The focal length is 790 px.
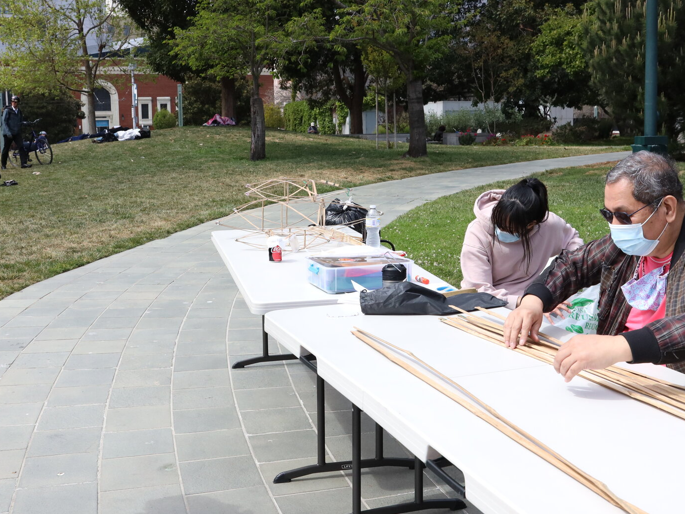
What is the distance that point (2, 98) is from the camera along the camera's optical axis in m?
55.4

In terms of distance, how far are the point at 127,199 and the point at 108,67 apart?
22551 mm

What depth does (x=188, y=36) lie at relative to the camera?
20285 millimetres

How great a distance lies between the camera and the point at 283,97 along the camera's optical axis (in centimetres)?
6140

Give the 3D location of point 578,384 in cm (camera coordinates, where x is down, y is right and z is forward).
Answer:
(33, 62, 208)

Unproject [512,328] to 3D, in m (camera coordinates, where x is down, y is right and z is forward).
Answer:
(0.22, 0.53, 2.46)

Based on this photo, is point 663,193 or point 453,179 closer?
point 663,193

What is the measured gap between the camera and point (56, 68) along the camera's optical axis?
101 feet

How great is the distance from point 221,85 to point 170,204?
21.0m

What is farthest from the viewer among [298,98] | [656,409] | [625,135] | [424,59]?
[298,98]

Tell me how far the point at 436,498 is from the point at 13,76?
105 feet

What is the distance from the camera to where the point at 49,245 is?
33.3 ft

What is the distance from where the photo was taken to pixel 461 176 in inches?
696

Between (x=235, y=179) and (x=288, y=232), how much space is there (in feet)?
44.2

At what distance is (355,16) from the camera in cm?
1888

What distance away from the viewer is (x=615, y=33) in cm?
1602

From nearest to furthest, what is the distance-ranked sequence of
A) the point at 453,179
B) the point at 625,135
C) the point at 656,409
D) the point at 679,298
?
1. the point at 656,409
2. the point at 679,298
3. the point at 453,179
4. the point at 625,135

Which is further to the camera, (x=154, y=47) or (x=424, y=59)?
(x=154, y=47)

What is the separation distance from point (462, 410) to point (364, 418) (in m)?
2.27

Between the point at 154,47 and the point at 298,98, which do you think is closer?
the point at 154,47

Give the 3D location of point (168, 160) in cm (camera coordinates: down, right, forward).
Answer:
(-274, -490, 2202)

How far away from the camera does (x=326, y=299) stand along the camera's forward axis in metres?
3.35

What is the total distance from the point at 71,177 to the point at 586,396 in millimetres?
18980
